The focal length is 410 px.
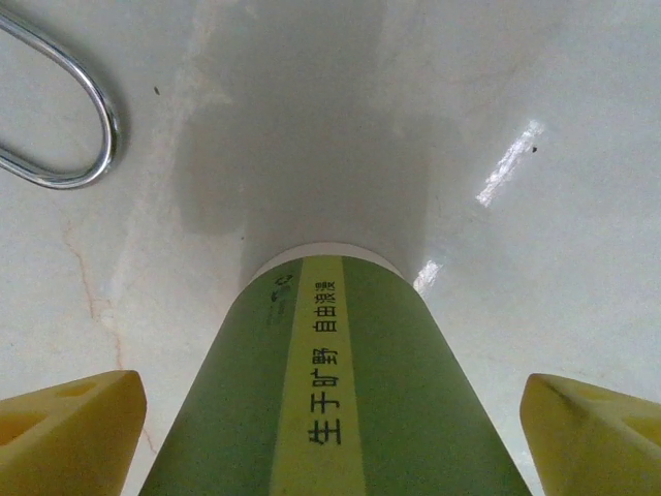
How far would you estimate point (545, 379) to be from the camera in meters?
0.09

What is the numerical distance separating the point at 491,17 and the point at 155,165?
97mm

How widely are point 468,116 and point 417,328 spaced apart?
6.0 centimetres

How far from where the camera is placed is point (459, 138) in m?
0.11

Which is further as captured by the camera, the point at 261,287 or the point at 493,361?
the point at 493,361

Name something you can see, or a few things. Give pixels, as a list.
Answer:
- bent metal wire (112, 132)

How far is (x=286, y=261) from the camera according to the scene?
0.12 m

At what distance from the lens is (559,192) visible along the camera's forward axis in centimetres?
12.1

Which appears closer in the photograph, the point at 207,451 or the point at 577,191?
the point at 207,451

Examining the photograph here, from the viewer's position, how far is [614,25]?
10.0 centimetres

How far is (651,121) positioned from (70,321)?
19.2 centimetres

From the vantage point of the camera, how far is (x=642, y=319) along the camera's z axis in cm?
14.5

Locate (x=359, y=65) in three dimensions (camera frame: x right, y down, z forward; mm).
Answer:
(8, -47, 104)

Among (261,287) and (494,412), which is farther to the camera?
(494,412)

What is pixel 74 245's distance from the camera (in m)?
0.13

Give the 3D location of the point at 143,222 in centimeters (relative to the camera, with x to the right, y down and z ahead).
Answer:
(-5.6, -0.8, 12.3)

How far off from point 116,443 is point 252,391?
1.44 inches

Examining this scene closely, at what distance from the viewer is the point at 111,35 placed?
99 mm
